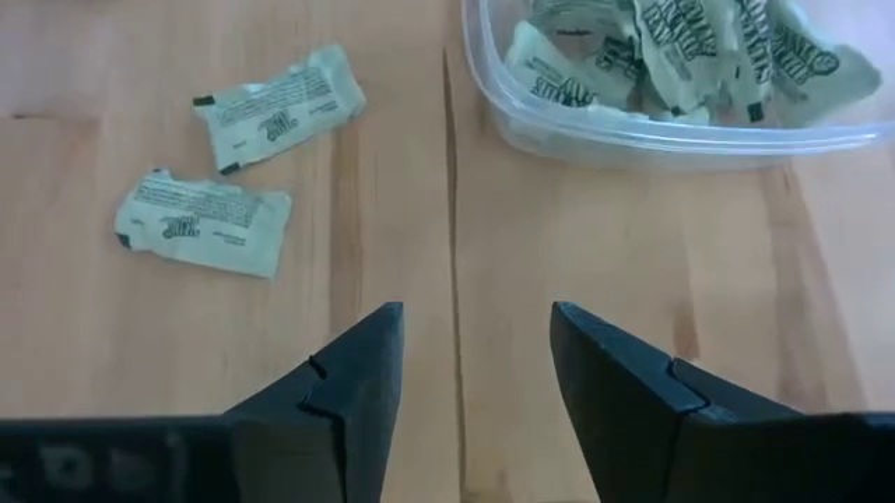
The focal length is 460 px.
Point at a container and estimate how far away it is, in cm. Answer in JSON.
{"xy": [546, 127], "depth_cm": 13.0}
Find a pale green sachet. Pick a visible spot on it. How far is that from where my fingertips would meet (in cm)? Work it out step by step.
Where the fingertips would meet: pixel (490, 327), depth ≈ 10.9 cm
Pale green sachet: pixel (210, 224), depth ≈ 15.8 cm
Forward = object depth - fingertip depth = 15.8 - 10.9 = 4.9 cm
Right of the fingertips ≈ -9.2 cm
Down from the fingertips ≈ -2.7 cm
Distance = √(forward² + right² + down²) = √(4.9² + (-9.2)² + (-2.7)²) = 10.8 cm
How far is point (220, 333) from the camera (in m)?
0.16
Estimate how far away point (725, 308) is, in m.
0.16
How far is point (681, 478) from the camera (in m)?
0.06
